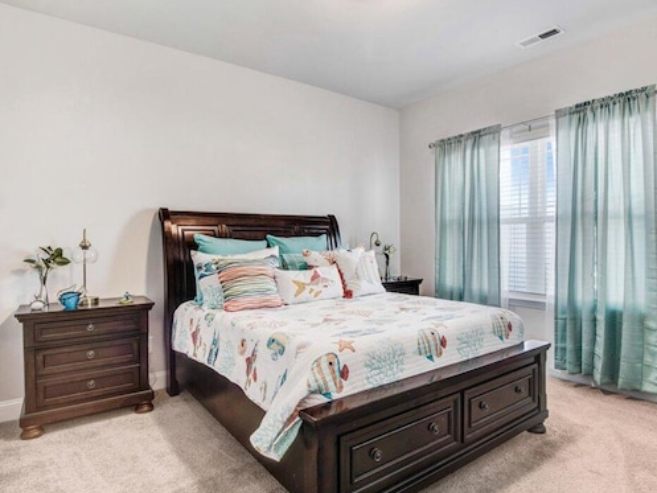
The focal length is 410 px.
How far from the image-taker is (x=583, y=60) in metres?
3.14

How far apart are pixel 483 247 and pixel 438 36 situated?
1875 mm

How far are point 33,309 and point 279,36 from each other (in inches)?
99.3

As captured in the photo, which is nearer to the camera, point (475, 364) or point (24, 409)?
point (475, 364)

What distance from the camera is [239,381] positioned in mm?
2152

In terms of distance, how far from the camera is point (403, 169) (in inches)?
191

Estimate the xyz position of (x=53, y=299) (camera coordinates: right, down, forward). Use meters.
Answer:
(-1.91, 0.37, 3.04)

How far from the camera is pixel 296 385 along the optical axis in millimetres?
1648

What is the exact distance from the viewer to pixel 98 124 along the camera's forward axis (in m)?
3.21

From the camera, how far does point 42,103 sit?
303cm

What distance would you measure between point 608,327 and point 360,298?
185 cm

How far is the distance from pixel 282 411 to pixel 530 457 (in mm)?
1397

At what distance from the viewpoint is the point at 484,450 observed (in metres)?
2.03

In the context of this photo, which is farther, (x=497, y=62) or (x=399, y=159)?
(x=399, y=159)

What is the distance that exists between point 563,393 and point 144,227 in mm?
3464

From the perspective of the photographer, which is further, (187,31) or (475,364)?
(187,31)

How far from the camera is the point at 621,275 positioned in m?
2.82

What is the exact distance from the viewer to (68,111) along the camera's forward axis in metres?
3.11

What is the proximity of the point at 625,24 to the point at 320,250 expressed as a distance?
291 centimetres

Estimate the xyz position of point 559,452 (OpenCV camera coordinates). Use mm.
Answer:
(1240, 1104, 2090)

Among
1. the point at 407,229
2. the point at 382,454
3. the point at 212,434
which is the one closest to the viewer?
the point at 382,454

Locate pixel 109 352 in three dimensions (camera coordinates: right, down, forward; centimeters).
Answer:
(-143, 70, 282)

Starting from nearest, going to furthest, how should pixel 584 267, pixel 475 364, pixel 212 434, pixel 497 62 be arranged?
pixel 475 364 < pixel 212 434 < pixel 584 267 < pixel 497 62
